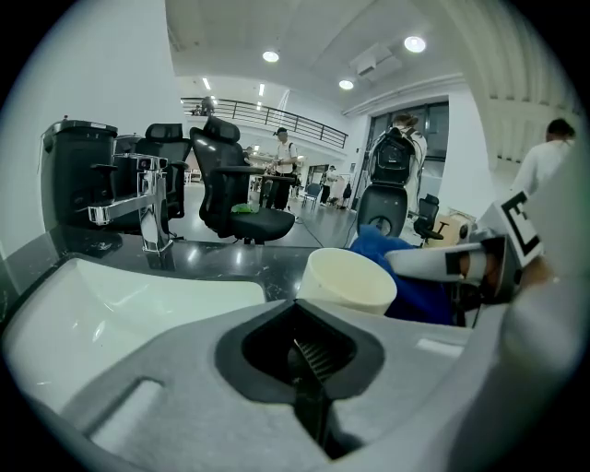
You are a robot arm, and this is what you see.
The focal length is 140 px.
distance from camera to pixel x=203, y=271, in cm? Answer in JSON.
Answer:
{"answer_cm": 20.2}
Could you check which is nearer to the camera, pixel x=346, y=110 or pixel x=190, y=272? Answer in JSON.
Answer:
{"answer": "pixel x=190, y=272"}
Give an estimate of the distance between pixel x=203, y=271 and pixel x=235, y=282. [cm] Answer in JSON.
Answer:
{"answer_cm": 6.0}
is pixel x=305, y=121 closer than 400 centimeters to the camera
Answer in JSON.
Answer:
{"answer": false}
